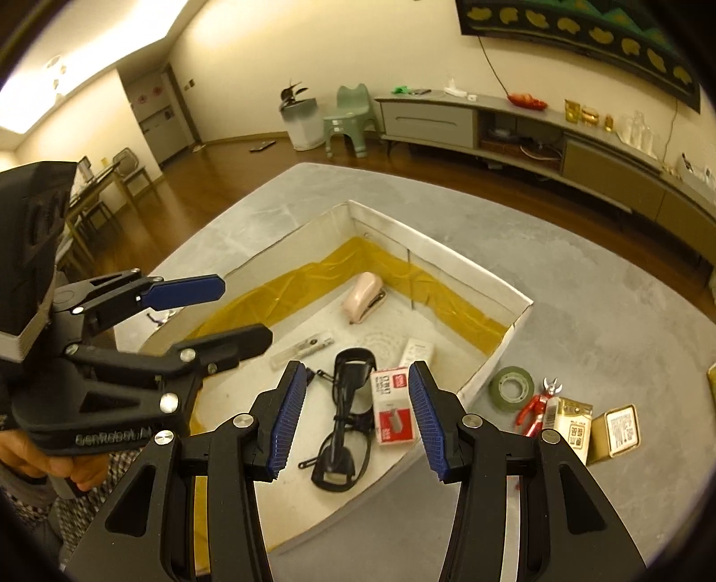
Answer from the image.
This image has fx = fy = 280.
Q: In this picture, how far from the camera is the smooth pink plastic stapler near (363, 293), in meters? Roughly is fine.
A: About 0.32 meters from the camera.
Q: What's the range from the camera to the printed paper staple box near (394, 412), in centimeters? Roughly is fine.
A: About 22 centimeters.
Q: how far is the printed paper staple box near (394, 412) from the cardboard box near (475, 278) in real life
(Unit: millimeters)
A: Best guess: 131 millimeters.
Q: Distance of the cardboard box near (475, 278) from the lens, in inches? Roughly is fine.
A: 8 inches from the camera.
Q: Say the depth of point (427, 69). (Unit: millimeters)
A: Depth: 1234 millimeters.
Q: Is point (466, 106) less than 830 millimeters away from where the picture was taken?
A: No.
